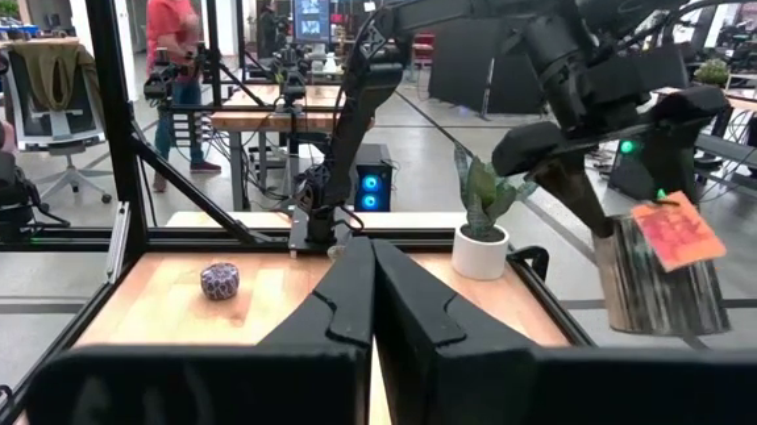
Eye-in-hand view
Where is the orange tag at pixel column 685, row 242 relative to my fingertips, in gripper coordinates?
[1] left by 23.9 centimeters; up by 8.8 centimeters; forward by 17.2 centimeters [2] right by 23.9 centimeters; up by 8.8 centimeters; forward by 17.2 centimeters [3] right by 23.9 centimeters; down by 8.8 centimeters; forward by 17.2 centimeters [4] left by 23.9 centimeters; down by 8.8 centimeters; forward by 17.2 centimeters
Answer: 3
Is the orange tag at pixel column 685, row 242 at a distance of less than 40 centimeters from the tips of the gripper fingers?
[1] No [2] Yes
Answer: 2
